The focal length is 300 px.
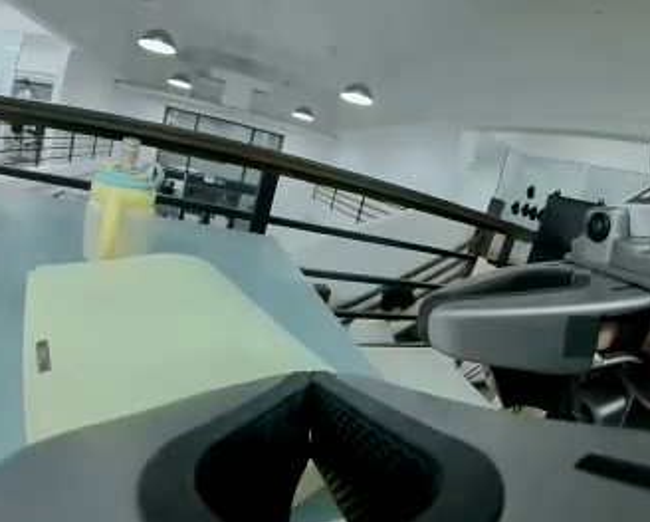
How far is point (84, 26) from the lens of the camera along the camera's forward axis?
2.87 metres

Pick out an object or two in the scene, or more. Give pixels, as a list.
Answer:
- folder (145, 334)

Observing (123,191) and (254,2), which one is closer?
(123,191)

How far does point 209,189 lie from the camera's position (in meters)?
7.20

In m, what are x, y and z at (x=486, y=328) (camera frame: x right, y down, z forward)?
(0.068, 0.030, 0.120)

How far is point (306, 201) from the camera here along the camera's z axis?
7.49 metres

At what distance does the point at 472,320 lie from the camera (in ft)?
0.40

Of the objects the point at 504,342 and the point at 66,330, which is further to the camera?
the point at 66,330

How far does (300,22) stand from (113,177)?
472.1cm

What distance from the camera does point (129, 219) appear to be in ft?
1.34

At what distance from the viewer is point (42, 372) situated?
0.16 meters

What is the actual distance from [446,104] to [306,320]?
14.810 feet

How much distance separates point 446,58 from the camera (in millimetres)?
3636

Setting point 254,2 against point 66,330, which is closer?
point 66,330

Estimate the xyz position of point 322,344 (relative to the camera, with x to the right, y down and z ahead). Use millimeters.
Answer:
(-4, 123, 437)

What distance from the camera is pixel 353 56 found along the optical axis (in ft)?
13.80

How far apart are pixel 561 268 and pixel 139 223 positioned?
20.60 inches

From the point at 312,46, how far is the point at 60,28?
3.89 meters
